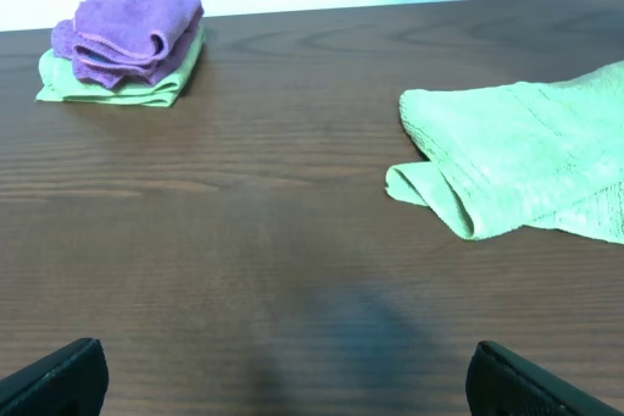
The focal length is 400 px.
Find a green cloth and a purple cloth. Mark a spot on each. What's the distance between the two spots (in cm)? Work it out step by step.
Green cloth: pixel (546, 153), depth: about 33.1 cm
Purple cloth: pixel (132, 26), depth: about 36.3 cm
Difference in the image plane: about 38.2 cm
Depth difference = 36.3 - 33.1 = 3.2 cm
Total distance = sqrt(difference in the image plane^2 + depth difference^2) = sqrt(38.2^2 + 3.2^2) = 38.3 cm
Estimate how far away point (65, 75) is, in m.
0.40
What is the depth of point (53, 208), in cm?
31.0
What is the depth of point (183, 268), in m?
0.27
